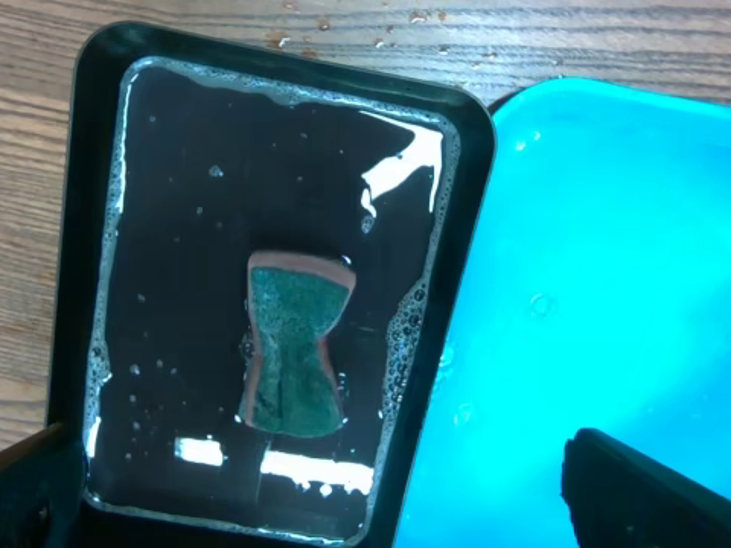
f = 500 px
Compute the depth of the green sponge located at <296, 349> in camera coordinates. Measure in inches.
Roughly 9.8 inches from the viewpoint.
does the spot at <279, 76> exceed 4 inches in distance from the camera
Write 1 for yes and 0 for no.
1
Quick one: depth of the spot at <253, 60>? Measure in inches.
Depth: 8.8 inches.
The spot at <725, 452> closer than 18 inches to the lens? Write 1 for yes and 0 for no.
1
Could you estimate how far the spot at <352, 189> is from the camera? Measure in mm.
Around 256 millimeters.
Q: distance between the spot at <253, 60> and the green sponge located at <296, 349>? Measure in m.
0.140 meters
